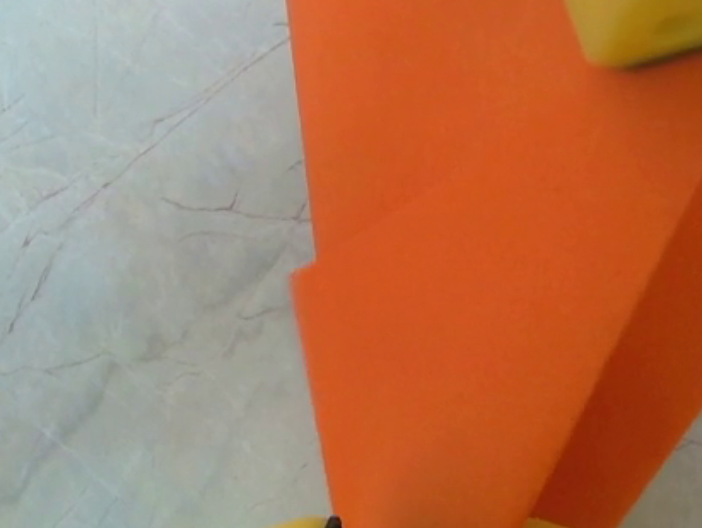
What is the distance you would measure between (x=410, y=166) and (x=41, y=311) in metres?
0.085

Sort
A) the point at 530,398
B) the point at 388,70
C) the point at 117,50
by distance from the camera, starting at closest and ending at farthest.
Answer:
the point at 530,398 → the point at 388,70 → the point at 117,50

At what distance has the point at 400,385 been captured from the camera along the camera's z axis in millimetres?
93

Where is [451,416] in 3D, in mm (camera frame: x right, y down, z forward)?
(13, 20, 85)

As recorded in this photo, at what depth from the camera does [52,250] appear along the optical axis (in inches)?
5.86

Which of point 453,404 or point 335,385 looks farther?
point 335,385

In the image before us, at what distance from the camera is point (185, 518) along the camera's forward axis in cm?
12.6

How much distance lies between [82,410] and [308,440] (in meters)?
0.050

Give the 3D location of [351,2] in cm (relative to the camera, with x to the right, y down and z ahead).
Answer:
(0.0, -4.9, 12.9)

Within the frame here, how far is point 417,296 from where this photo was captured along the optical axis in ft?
0.297

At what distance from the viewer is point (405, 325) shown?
9.3cm

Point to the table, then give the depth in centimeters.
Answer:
(79, 228), 14.7 centimeters

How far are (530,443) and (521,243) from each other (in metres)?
0.024

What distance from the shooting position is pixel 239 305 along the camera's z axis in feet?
0.428

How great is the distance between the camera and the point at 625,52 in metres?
0.057

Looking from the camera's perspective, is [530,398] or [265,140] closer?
[530,398]

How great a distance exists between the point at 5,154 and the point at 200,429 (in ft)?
0.264

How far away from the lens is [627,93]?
0.068 metres
